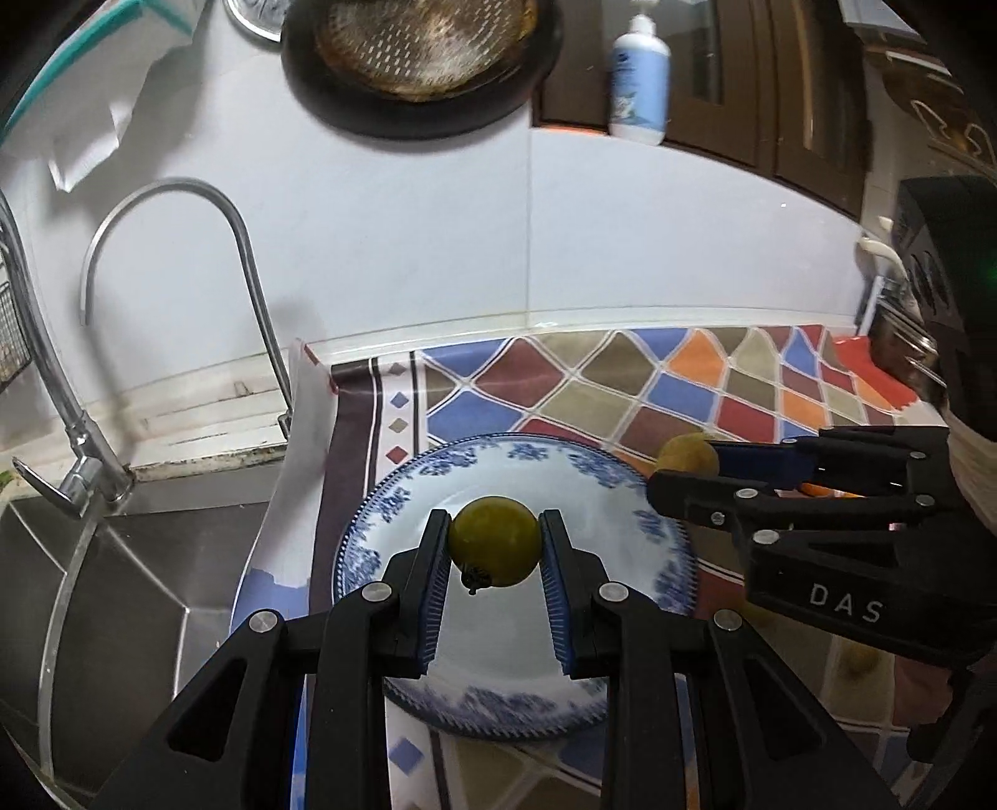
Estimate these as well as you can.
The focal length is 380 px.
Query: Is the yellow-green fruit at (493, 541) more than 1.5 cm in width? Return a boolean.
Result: True
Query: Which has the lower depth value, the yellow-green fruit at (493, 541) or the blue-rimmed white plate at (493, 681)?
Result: yellow-green fruit
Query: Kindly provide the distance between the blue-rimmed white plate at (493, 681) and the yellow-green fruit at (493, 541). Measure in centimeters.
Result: 11.1
